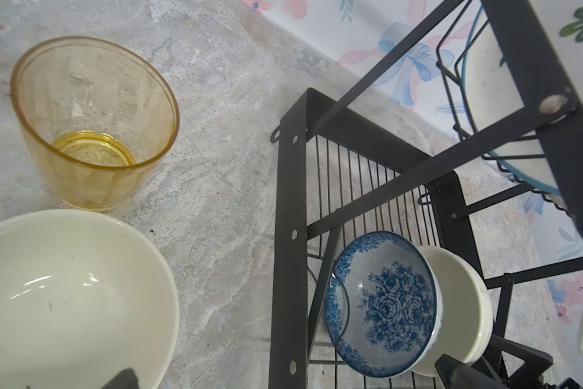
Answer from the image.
Would a gripper starting at the left edge of the image have less or more risk of hitting the blue-patterned bowl seen at <383, 297> than one at the right edge?
A. more
B. less
B
For the blue-patterned bowl seen at <383, 297> to come late in a sideways sweep across the picture, which side should the sweep start on, left or right?
A. left
B. right
A
